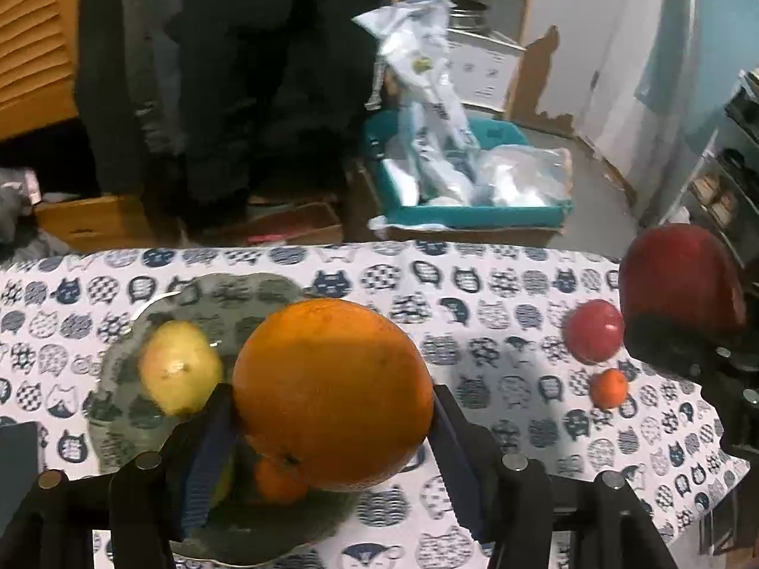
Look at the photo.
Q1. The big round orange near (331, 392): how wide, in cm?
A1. 5.5

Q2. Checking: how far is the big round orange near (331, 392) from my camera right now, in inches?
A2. 3.5

